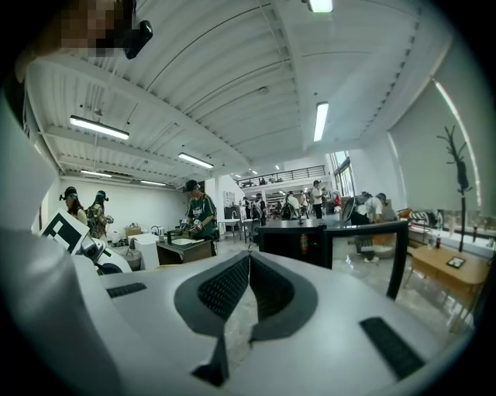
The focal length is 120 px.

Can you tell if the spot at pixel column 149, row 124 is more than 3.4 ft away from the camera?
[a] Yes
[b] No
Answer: a
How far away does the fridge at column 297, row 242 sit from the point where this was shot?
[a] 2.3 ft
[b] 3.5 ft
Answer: a
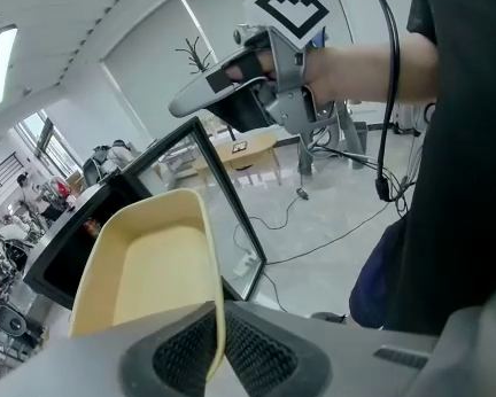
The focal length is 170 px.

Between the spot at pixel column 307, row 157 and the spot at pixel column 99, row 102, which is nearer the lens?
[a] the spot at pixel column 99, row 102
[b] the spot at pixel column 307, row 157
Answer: b
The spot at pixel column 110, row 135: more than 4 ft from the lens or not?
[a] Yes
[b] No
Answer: a
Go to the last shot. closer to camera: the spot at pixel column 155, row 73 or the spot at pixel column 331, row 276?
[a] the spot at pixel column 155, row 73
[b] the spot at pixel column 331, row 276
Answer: b
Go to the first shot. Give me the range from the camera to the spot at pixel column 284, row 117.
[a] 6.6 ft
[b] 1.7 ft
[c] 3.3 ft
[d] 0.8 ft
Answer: a
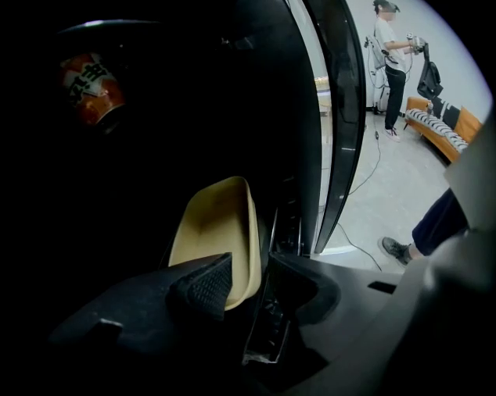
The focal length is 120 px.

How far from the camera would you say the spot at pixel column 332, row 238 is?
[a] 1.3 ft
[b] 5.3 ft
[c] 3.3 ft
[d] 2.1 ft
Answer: d
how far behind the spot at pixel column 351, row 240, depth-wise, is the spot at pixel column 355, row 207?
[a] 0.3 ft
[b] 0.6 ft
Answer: a
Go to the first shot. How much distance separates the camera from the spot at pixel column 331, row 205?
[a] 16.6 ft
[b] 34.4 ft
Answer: a
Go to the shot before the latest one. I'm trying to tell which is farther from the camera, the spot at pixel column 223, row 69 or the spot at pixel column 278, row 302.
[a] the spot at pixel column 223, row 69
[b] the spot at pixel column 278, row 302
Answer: b
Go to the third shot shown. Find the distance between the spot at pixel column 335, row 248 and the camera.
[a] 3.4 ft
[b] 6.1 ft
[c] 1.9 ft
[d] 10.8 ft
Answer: c
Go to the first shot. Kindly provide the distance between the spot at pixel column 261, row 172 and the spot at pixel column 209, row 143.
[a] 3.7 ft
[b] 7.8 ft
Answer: b
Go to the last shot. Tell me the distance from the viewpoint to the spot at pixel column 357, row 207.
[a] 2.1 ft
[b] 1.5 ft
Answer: a
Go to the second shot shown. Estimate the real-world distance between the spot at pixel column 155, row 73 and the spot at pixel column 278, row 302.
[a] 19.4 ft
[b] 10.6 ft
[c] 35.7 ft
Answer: b
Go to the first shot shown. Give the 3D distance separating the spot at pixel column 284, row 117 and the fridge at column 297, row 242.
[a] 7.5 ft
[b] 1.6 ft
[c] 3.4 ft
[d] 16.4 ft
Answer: a
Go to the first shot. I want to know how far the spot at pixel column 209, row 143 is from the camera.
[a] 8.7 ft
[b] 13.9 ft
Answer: a
